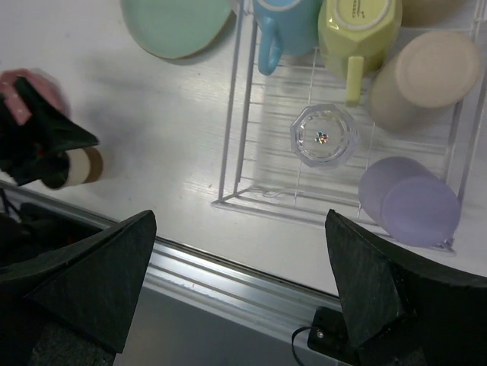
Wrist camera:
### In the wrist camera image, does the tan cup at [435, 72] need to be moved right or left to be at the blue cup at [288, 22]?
left

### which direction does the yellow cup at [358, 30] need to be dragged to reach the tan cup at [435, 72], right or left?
right

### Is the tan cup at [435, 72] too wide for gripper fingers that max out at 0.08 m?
No

